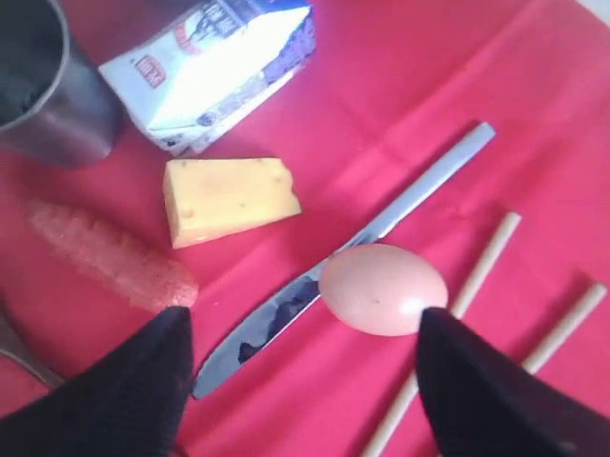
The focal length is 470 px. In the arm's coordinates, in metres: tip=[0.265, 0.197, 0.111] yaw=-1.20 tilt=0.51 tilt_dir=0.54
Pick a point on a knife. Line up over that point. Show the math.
Knife: pixel (383, 222)
Going straight down, the gripper lands at: (322, 309)
Error right in the picture: about 0.031 m
Error up in the picture: about 0.046 m
Picture right, in the arm's axes = (cos(yaw), sin(yaw)) = (cos(-1.20), sin(-1.20)) = (0.362, -0.932)
Picture up, in the arm's axes = (-sin(yaw), cos(yaw)) = (0.932, 0.362)
Move = error right * picture right + error up * picture up = 0.031 * (0.362, -0.932) + 0.046 * (0.932, 0.362) = (0.054, -0.012) m
New position = tip + move = (0.265, 0.197) + (0.054, -0.012) = (0.319, 0.185) m
Distance to move = sqrt(0.054^2 + (-0.012)^2) = 0.055 m
Already lined up (within 0.02 m)? 0.055 >= 0.02, so no
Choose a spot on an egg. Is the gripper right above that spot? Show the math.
Egg: pixel (383, 288)
Going straight down, the gripper lands at: (322, 309)
Error right in the picture: about 0.028 m
Error up in the picture: about 0.013 m
Picture right, in the arm's axes = (cos(yaw), sin(yaw)) = (cos(-1.20), sin(-1.20)) = (0.362, -0.932)
Picture up, in the arm's axes = (-sin(yaw), cos(yaw)) = (0.932, 0.362)
Move = error right * picture right + error up * picture up = 0.028 * (0.362, -0.932) + 0.013 * (0.932, 0.362) = (0.022, -0.021) m
New position = tip + move = (0.265, 0.197) + (0.022, -0.021) = (0.287, 0.176) m
Distance to move = sqrt(0.022^2 + (-0.021)^2) = 0.030 m
Lined up (within 0.02 m)? 0.030 >= 0.02, so no
